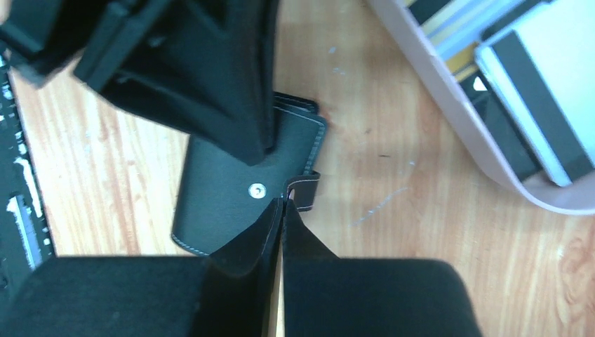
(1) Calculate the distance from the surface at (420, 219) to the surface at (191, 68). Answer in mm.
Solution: 160 mm.
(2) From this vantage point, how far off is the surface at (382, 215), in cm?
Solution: 19.5 cm.
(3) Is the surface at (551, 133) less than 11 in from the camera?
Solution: Yes.
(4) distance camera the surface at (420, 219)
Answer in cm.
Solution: 19.3 cm.
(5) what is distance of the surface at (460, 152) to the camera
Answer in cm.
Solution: 18.0 cm.
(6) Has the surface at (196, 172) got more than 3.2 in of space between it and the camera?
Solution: Yes.
